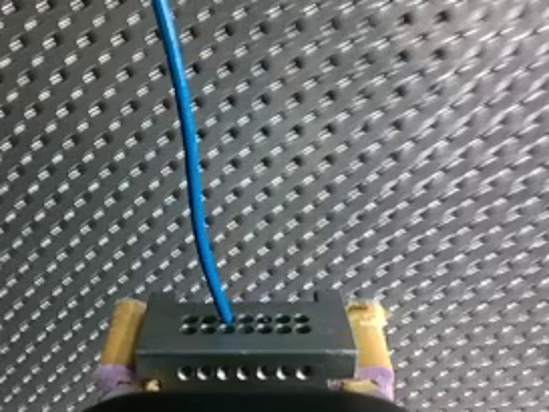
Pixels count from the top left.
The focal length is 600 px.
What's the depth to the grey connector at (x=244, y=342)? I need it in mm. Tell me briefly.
In camera coordinates, the grey connector at (x=244, y=342) has a depth of 110 mm.
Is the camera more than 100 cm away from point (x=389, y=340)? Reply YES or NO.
NO
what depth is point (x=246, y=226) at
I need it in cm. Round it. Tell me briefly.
Point (x=246, y=226) is at a depth of 40 cm.
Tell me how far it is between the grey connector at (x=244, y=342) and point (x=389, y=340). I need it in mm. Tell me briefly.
Measured point to point, the grey connector at (x=244, y=342) and point (x=389, y=340) are 353 mm apart.
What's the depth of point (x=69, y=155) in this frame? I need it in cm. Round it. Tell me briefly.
Looking through the camera, point (x=69, y=155) is about 38 cm away.
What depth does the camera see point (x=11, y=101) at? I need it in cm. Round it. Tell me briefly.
The depth of point (x=11, y=101) is 37 cm.
